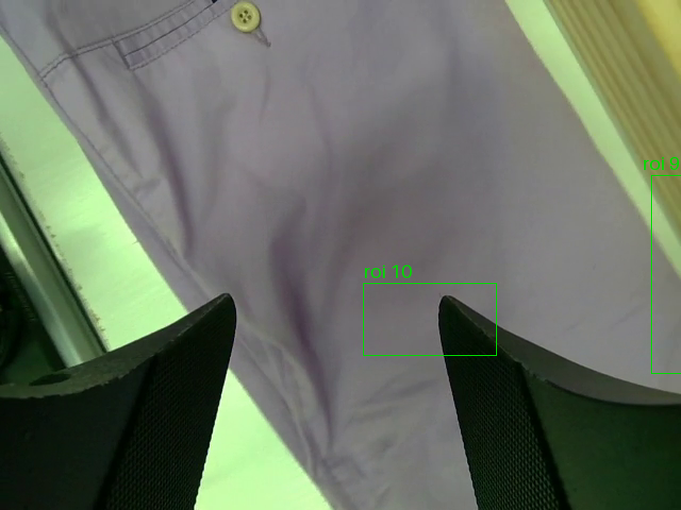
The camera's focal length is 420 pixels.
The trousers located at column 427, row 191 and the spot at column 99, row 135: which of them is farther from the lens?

the trousers located at column 427, row 191

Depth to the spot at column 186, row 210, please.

22.0cm

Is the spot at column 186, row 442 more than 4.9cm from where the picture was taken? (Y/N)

Y

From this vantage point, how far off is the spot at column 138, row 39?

21.3cm

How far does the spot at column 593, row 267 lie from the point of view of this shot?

22.0cm

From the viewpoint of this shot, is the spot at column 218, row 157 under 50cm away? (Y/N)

Y

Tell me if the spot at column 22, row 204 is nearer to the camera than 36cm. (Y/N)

Y

